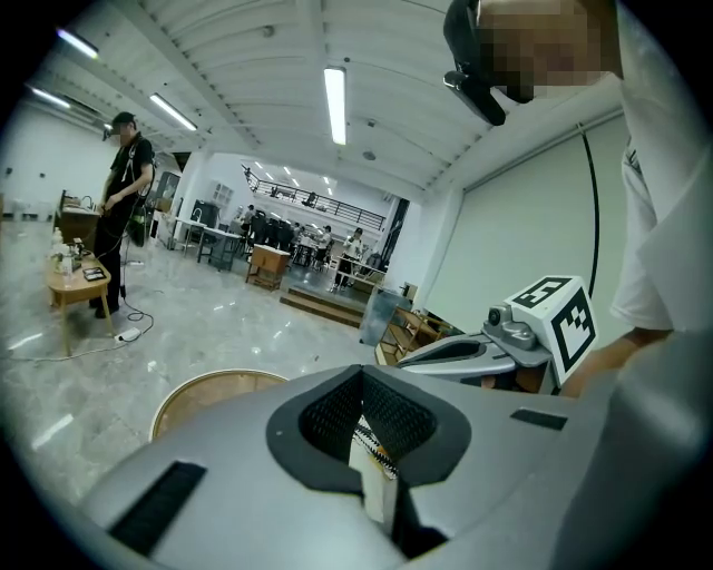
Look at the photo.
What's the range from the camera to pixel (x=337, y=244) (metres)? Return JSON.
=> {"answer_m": 4.557}
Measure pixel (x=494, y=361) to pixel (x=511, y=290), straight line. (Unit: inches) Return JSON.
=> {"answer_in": 54.4}
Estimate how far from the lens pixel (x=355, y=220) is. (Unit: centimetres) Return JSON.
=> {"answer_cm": 443.2}
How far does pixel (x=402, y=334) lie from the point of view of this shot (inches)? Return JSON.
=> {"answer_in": 69.5}
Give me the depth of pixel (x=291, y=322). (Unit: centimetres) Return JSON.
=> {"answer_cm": 210.3}
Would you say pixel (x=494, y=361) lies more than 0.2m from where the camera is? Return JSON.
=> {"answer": false}
